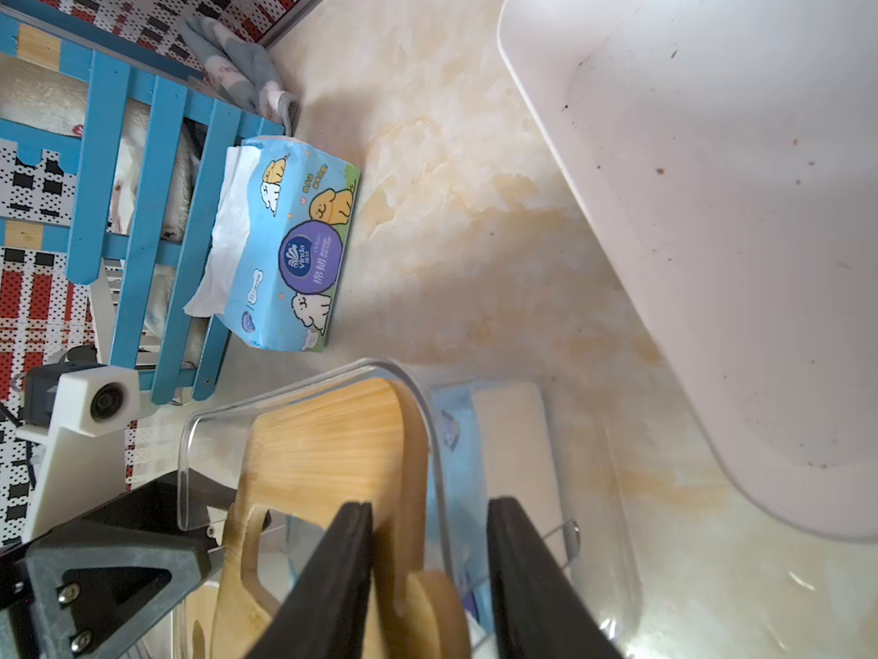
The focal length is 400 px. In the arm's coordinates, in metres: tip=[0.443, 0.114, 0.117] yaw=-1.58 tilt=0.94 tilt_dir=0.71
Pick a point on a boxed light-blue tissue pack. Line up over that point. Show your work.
Boxed light-blue tissue pack: pixel (281, 230)
Spot straight below the gripper: (428, 531)
Error right in the image ~ -0.173 m
Error up in the image ~ 0.127 m
Image right, in the arm's axes = (cos(yaw), sin(yaw)) = (cos(-1.58), sin(-1.58)) = (-0.009, -1.000)
Image up, in the arm's axes = (-sin(yaw), cos(yaw)) = (1.000, -0.009)
Move = error right * image right + error up * image up = -0.173 * (-0.009, -1.000) + 0.127 * (1.000, -0.009) = (0.129, 0.172) m
New position = tip + move = (0.443, 0.114) + (0.129, 0.172) = (0.572, 0.286) m
Distance to move = sqrt(0.129**2 + 0.172**2) = 0.215 m
Lined up before the move (within 0.02 m)? 0.215 >= 0.02, so no
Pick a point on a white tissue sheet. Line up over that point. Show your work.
White tissue sheet: pixel (229, 230)
Spot straight below the gripper: (428, 531)
Error right in the image ~ -0.243 m
Error up in the image ~ 0.143 m
Image right, in the arm's axes = (cos(yaw), sin(yaw)) = (cos(-1.58), sin(-1.58)) = (-0.009, -1.000)
Image up, in the arm's axes = (-sin(yaw), cos(yaw)) = (1.000, -0.009)
Move = error right * image right + error up * image up = -0.243 * (-0.009, -1.000) + 0.143 * (1.000, -0.009) = (0.145, 0.242) m
New position = tip + move = (0.443, 0.114) + (0.145, 0.242) = (0.588, 0.356) m
Distance to move = sqrt(0.145**2 + 0.242**2) = 0.282 m
Lined up before the move (within 0.02 m)? 0.282 >= 0.02, so no
